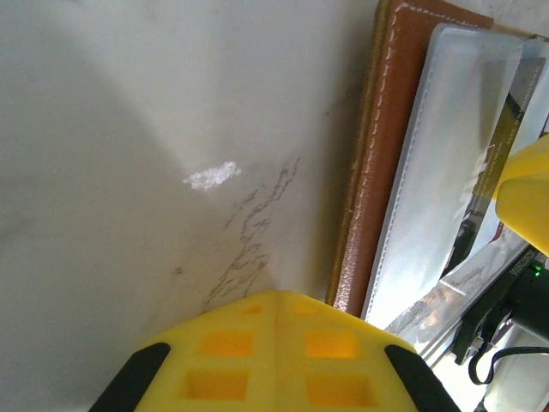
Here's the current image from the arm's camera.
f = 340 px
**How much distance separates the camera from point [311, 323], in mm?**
72 millimeters

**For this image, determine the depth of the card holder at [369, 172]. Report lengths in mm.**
79 millimeters

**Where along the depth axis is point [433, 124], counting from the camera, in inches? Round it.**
3 inches

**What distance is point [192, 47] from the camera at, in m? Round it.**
0.05 meters

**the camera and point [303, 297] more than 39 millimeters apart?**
yes

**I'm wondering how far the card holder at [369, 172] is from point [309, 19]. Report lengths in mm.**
35 millimeters

